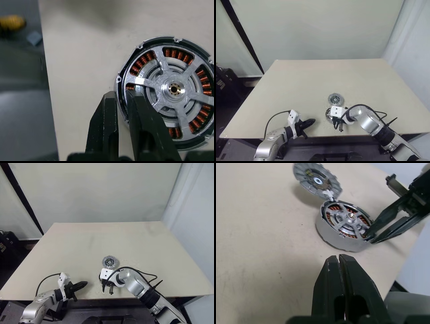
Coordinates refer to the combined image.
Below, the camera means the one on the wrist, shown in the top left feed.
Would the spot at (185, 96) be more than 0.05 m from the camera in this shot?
Yes
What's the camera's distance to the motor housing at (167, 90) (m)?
0.11 m
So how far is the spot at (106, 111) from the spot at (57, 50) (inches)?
3 in
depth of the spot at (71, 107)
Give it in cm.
12 cm
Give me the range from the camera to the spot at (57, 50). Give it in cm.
13 cm
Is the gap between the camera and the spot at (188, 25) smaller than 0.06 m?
No
